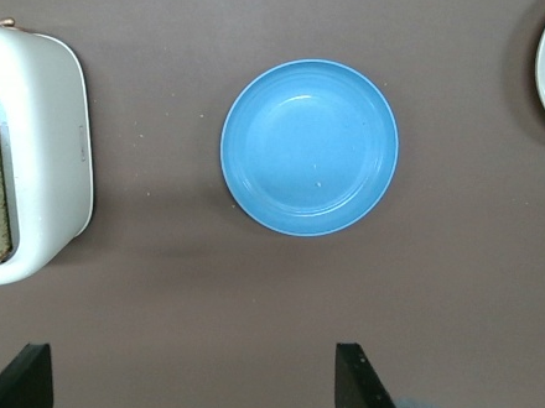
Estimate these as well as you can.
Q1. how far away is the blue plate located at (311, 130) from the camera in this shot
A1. 55 centimeters

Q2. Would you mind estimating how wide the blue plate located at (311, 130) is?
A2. 20 centimeters

